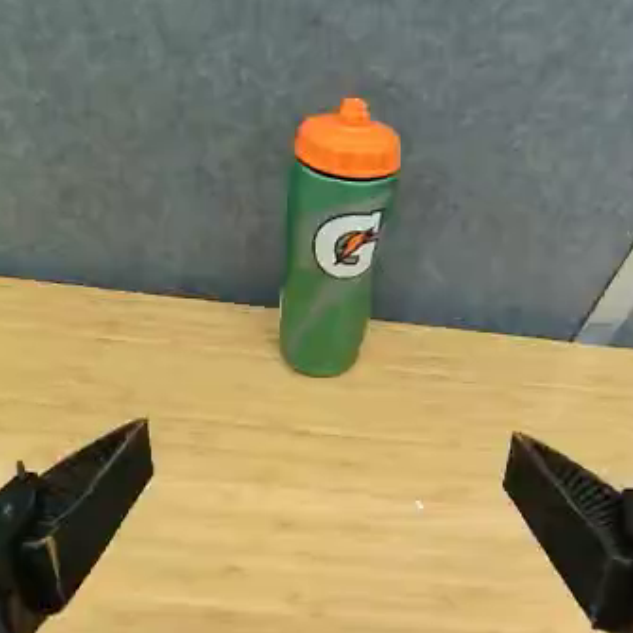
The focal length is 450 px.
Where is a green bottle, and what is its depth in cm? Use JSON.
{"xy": [344, 171], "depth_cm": 27.8}
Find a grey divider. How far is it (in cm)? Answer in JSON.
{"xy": [51, 72], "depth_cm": 35.5}
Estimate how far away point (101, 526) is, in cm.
14.3
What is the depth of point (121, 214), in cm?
43.5
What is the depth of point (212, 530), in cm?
29.9
